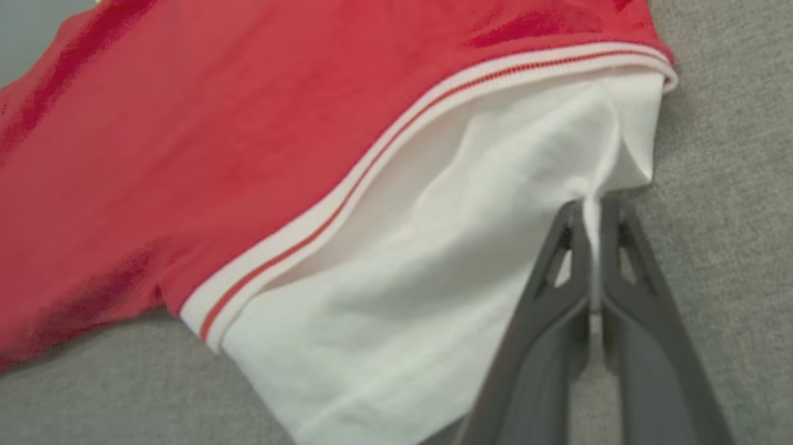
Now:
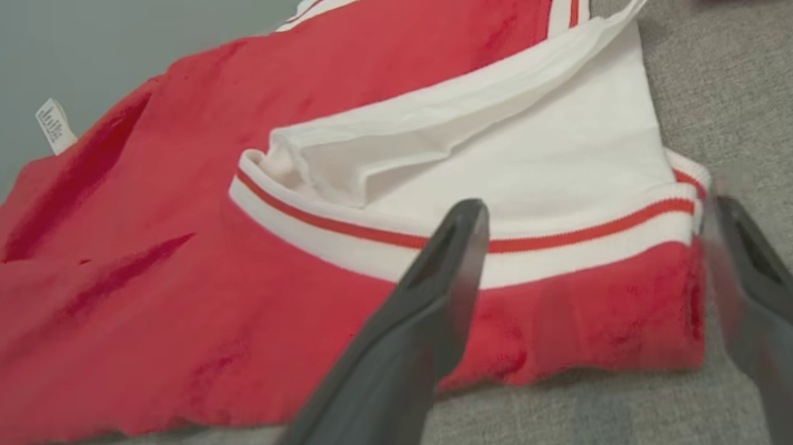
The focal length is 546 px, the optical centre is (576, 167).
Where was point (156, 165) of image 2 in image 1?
out of view
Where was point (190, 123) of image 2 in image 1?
out of view
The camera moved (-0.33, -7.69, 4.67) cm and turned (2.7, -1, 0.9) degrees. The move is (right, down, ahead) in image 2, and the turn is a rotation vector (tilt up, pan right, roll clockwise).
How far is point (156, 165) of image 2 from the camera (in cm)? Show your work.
In image 1: out of view, so can't triangulate
Depth ≈ 23.8 cm
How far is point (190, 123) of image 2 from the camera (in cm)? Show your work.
In image 1: out of view, so can't triangulate
Depth ≈ 24.9 cm
